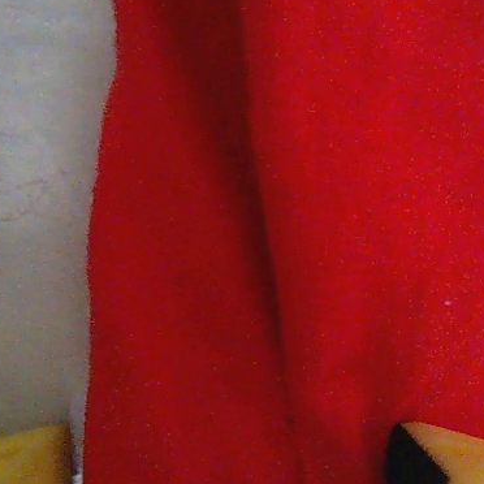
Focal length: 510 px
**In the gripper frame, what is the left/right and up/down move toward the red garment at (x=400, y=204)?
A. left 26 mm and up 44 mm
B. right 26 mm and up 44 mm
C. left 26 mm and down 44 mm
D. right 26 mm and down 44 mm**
B. right 26 mm and up 44 mm

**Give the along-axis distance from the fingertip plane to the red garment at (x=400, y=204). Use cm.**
0.9 cm

